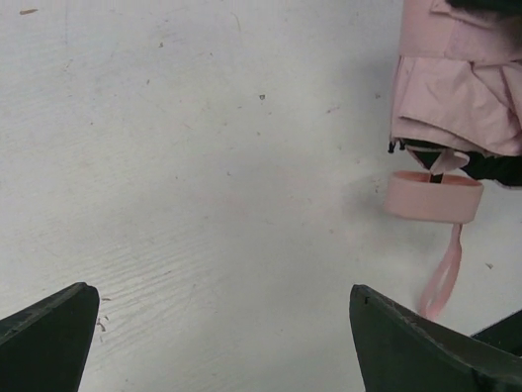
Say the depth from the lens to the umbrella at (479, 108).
8.1 inches

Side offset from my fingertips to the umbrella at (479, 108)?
Right by 4.9 inches

